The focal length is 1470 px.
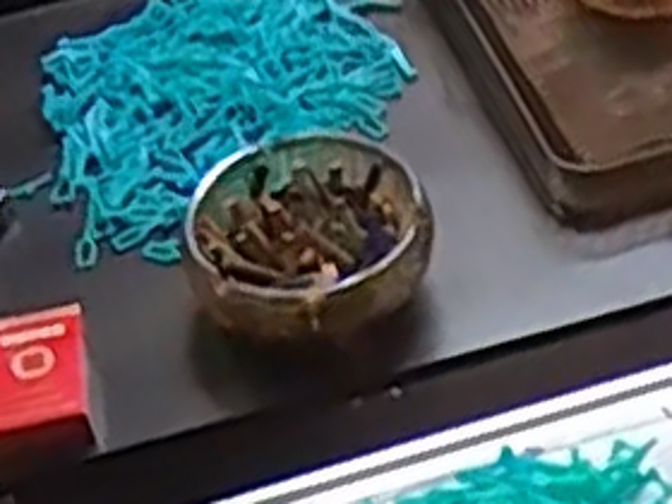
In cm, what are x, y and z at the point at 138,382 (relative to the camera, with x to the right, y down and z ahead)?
(-11.4, 7.5, 84.3)

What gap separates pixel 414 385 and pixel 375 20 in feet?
1.017

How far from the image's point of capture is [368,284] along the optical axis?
79.1 cm

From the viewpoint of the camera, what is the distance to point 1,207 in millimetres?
958

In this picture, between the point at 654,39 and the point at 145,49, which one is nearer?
the point at 654,39

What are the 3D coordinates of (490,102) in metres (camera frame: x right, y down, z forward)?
(0.099, -0.095, 0.944)

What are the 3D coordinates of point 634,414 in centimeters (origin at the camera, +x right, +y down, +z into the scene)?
(12.8, 6.9, 62.4)

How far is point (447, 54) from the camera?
99.5 cm

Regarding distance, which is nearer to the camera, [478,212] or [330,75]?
[478,212]

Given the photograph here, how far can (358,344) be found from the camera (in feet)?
2.669

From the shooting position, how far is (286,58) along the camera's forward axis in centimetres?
101.3

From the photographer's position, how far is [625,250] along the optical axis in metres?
0.868

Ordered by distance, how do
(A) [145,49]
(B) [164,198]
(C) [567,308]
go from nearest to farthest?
(C) [567,308] < (B) [164,198] < (A) [145,49]

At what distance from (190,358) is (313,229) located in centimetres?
10.3

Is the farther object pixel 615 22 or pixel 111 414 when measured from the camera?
pixel 615 22

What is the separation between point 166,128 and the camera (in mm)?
997

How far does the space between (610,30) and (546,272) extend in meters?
0.191

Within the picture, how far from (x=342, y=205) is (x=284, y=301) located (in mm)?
89

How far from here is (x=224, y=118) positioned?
99.5cm

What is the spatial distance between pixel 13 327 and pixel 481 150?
30.9 cm

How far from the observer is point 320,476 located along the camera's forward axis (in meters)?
0.619

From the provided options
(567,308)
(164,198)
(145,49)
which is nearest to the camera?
(567,308)

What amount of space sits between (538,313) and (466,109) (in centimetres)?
17.9
